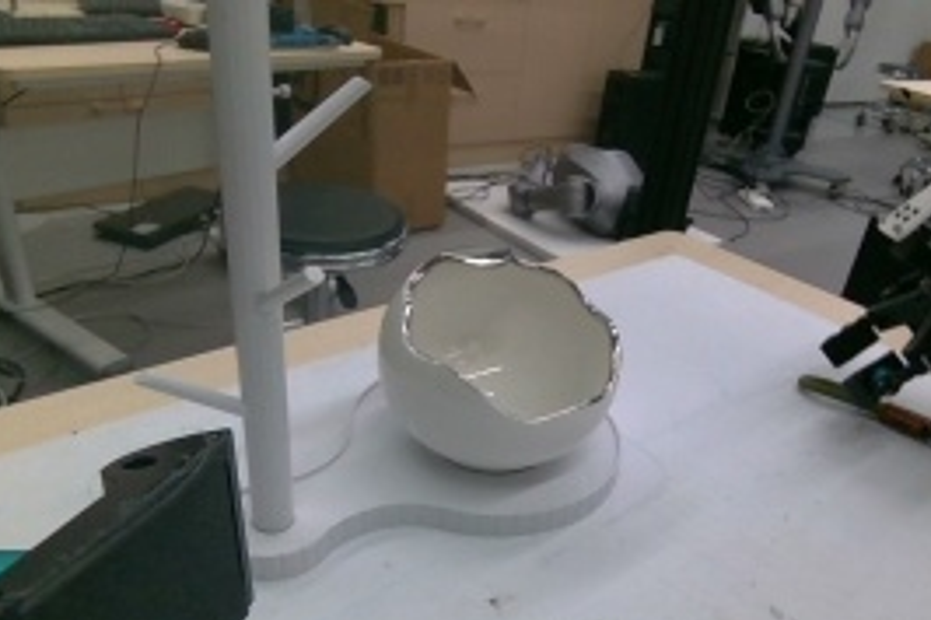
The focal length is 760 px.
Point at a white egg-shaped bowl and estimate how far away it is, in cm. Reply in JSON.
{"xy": [498, 345], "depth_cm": 47.0}
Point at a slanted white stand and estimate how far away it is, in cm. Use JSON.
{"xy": [390, 485], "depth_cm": 41.7}
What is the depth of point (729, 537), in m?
0.439
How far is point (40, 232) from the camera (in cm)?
219.2
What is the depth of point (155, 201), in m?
2.270
